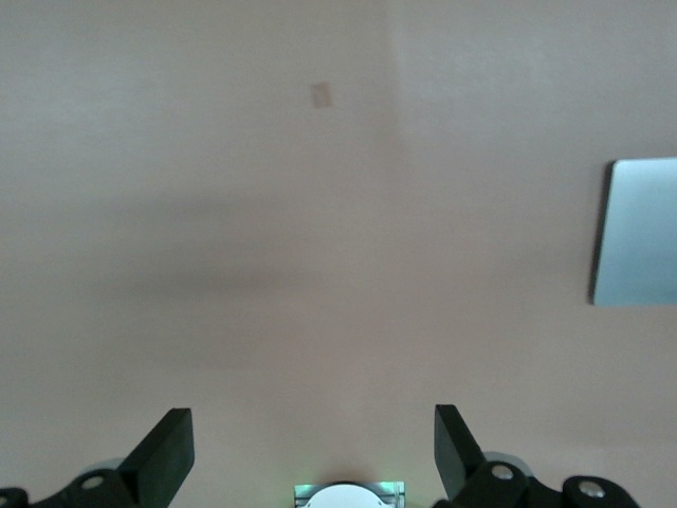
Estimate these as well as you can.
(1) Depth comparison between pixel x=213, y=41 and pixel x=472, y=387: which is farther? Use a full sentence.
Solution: For pixel x=213, y=41 versus pixel x=472, y=387, the deeper object is pixel x=472, y=387.
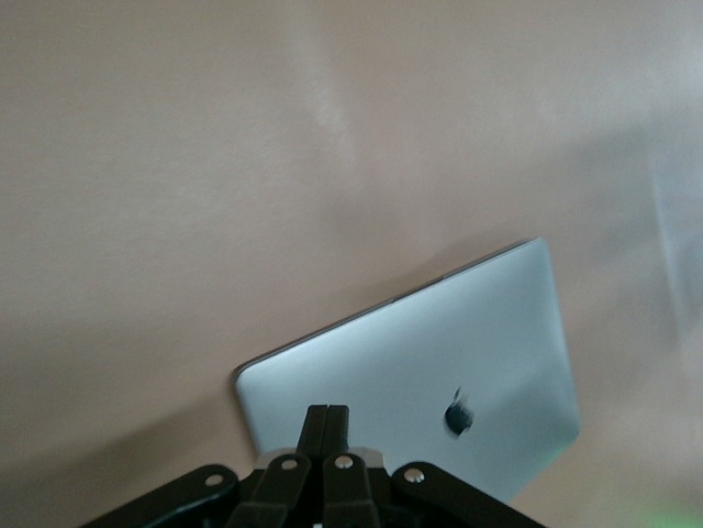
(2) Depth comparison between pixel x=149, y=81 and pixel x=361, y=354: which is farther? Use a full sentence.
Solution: For pixel x=149, y=81 versus pixel x=361, y=354, the deeper object is pixel x=361, y=354.
